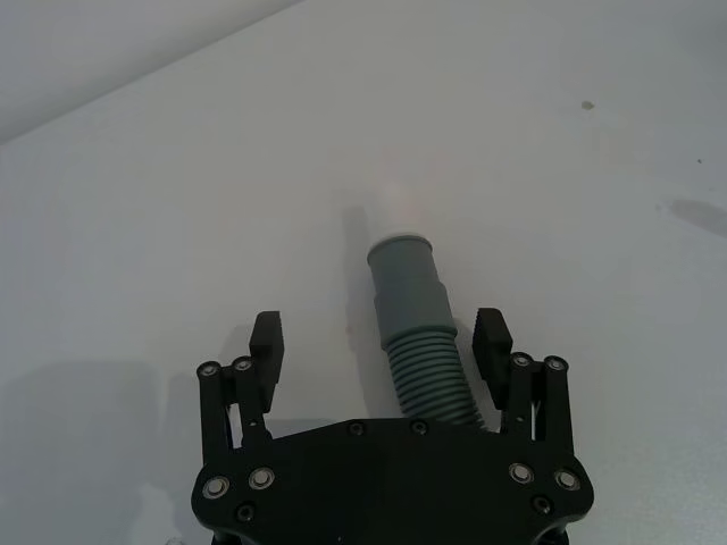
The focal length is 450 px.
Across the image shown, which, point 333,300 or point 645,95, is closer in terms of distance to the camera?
point 333,300

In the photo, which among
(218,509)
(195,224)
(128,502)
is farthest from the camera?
(195,224)

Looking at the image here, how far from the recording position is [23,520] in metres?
0.129

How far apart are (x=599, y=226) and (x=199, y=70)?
199mm

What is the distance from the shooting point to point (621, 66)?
0.773 ft

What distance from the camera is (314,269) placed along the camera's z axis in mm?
171

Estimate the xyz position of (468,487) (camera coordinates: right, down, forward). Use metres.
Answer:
(0.023, 0.047, 0.097)

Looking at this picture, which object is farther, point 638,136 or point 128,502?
point 638,136

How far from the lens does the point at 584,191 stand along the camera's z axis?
19.6 centimetres

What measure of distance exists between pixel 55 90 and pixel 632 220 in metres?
0.281

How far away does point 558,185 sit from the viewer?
0.646 ft

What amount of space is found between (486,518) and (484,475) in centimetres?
1.1

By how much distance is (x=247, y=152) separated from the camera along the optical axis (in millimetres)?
195

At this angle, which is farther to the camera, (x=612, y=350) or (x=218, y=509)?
(x=612, y=350)

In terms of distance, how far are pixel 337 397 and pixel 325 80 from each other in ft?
0.502

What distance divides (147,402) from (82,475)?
0.027 metres

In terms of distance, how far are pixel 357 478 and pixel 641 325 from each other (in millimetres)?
129

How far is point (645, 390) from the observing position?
6.13 inches

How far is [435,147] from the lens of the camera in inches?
8.01

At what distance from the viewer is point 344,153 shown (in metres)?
0.198

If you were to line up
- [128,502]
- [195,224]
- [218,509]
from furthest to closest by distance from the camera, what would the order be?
[195,224] → [128,502] → [218,509]

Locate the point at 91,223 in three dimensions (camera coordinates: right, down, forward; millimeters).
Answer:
(-107, -20, 175)

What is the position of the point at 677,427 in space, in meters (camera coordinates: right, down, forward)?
(0.107, 0.052, 0.150)
